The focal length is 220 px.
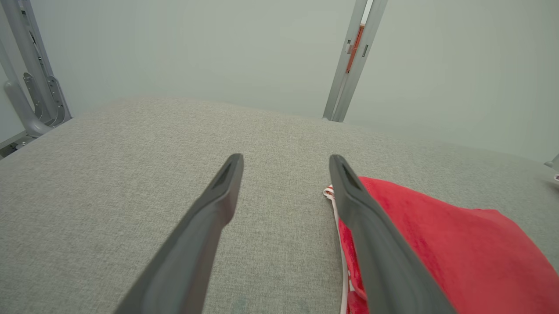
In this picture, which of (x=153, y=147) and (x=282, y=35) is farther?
(x=282, y=35)

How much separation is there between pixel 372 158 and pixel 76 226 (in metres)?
0.37

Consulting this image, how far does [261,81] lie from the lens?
0.70 m

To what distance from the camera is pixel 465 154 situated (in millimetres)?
429

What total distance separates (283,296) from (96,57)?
896 millimetres

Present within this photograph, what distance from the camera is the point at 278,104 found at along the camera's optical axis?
0.75 meters

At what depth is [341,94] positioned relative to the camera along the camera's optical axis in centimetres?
71.5

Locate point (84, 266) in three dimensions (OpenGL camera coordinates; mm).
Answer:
(-152, -86, -161)

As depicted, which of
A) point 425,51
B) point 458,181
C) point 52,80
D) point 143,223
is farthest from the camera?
point 52,80

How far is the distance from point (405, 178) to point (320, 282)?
20.6 cm

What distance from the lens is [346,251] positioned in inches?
7.23

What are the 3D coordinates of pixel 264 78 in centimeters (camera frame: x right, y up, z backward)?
(-4.9, 26.0, -69.6)

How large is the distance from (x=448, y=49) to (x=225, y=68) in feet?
2.27

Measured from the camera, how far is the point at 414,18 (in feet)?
1.88

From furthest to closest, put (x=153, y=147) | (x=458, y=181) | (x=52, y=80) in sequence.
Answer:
1. (x=52, y=80)
2. (x=458, y=181)
3. (x=153, y=147)

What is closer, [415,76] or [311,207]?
[311,207]

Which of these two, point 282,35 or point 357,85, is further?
point 357,85

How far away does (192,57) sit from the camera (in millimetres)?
663

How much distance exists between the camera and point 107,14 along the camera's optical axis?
592mm

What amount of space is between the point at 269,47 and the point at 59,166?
58.0 centimetres

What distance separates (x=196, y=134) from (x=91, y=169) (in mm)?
132

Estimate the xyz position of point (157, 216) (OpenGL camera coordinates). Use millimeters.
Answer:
(-116, -57, -202)

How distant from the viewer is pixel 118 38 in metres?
0.63
